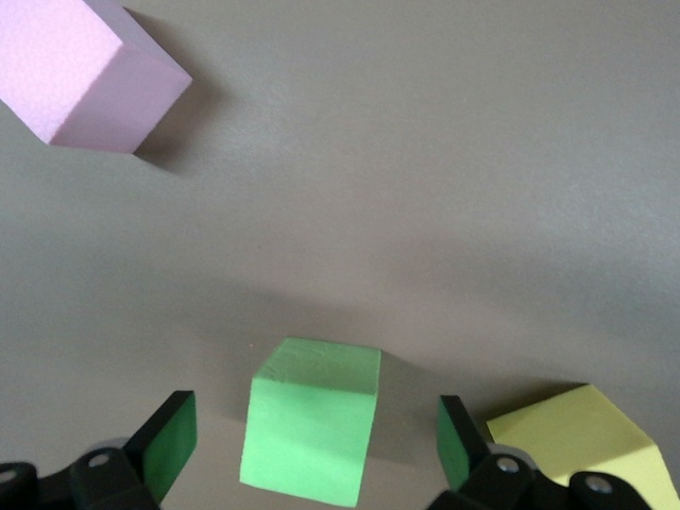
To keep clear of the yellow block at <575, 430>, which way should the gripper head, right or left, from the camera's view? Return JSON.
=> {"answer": "left"}
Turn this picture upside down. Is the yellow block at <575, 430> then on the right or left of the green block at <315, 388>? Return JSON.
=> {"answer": "left"}
